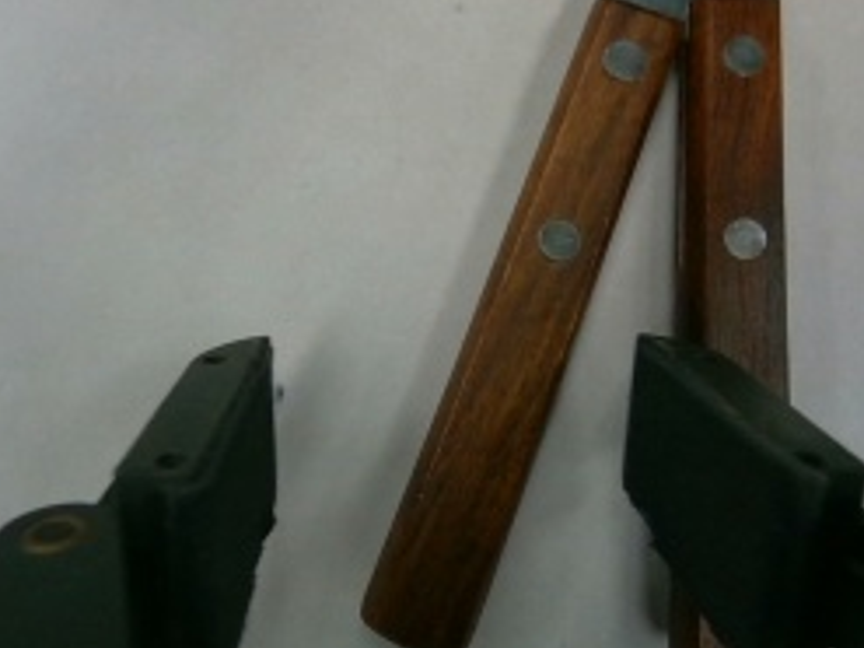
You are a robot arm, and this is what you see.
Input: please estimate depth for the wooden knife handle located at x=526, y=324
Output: 10.9 centimeters
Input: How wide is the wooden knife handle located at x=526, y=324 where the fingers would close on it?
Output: 1.5 centimeters
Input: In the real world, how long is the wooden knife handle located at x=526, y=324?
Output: 9.9 centimeters
